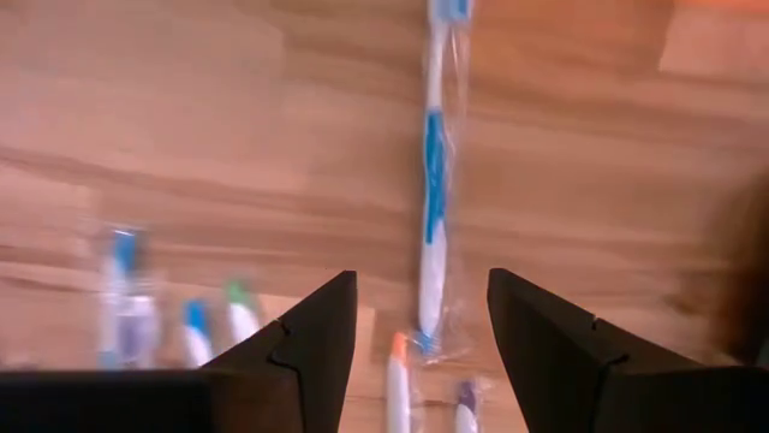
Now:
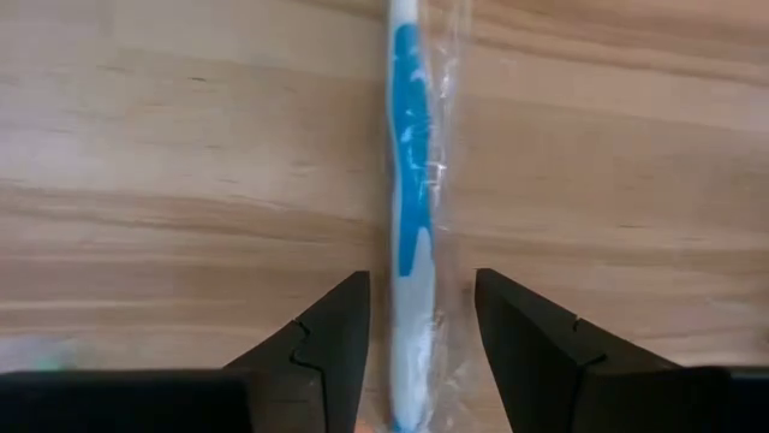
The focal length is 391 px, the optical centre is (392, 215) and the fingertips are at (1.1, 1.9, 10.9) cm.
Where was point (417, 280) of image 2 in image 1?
[436, 248]
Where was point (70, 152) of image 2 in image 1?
[251, 170]
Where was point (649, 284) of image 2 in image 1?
[586, 260]
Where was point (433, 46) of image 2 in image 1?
[448, 119]
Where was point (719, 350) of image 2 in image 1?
[632, 306]
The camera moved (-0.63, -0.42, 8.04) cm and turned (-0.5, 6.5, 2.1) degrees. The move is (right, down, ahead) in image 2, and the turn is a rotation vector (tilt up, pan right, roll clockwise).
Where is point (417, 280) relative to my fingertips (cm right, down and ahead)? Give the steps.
Same point in image 1: (436, 248)
Lens distortion: small
With the camera's turn undone = (436, 248) rotated by (0.5, -6.5, -2.1) degrees = (393, 244)
Parallax in y = 244 - 280 = -36 px
Pixels from centre = 244 - 215 = 29 px
Depth = (focal length · move down - pixels from centre · move ahead) / parallax = (391 · (-0.42) - 29 · 8.04) / (-36) = (-164.22 - 233.16) / (-36) = -397.38 / (-36) = 11.0 cm
Right of the camera = (x - centre x) · depth / focal length = (417 - 392) · 11.0 / 391 = 0.7 cm
Down from the camera = (y - centre y) · depth / focal length = (280 - 215) · 11.0 / 391 = 1.8 cm
Offset = (right, down, depth) - fingertips = (0.7, 1.8, 11.0) - (1.1, 1.9, 10.9) = (-0.4, -0.1, 0.1) cm
Between the fingers? yes
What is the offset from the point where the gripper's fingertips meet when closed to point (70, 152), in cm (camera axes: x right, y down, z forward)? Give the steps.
Same point in image 1: (251, 170)
Lens distortion: small
With the camera's turn undone = (251, 170) rotated by (0.5, -6.5, -2.1) degrees = (197, 171)
Parallax in x = 197 - 70 = 127 px
Pixels from centre = 197 - 392 = -195 px
Depth = (focal length · move right - pixels from centre · move ahead) / parallax = (391 · (-0.63) - (-195) · 8.04) / 127 = (-246.33 - (-1567.8)) / 127 = 1321.47 / 127 = 10.4 cm
Right of the camera = (x - centre x) · depth / focal length = (70 - 392) · 10.4 / 391 = -8.6 cm
Down from the camera = (y - centre y) · depth / focal length = (152 - 215) · 10.4 / 391 = -1.7 cm
Offset = (right, down, depth) - fingertips = (-8.6, -1.7, 10.4) - (1.1, 1.9, 10.9) = (-9.7, -3.6, -0.5) cm
Between the fingers? no
